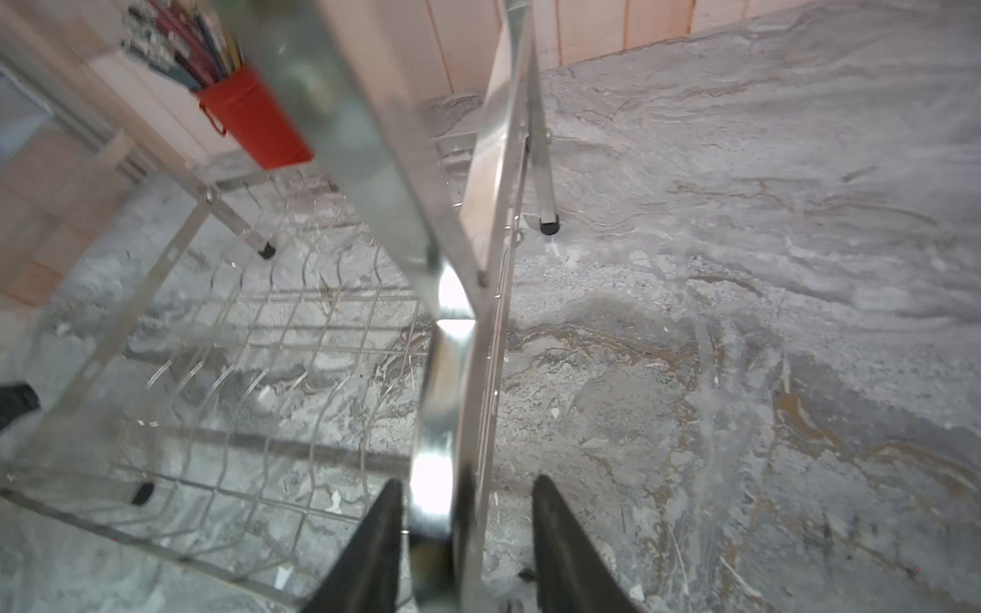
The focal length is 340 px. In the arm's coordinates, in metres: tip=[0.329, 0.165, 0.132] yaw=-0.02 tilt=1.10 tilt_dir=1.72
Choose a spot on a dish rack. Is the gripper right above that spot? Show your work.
Dish rack: at (287, 375)
Where the gripper would land: (462, 496)
Error right in the picture ≈ -0.193 m
Error up in the picture ≈ 0.106 m
Picture right, in the arm's axes = (cos(yaw), sin(yaw)) = (cos(-0.02), sin(-0.02)) = (1.000, -0.020)
Picture up, in the arm's axes = (-sin(yaw), cos(yaw)) = (0.020, 1.000)
Move = error right · picture right + error up · picture up = -0.193 · (1.000, -0.020) + 0.106 · (0.020, 1.000) = (-0.191, 0.110) m
Target = tip + move = (0.329, 0.165) + (-0.191, 0.110) = (0.138, 0.275) m
Length of the move = √((-0.191)² + 0.110²) = 0.220 m
Lined up (within 0.02 m)? 0.220 ≥ 0.02, so no
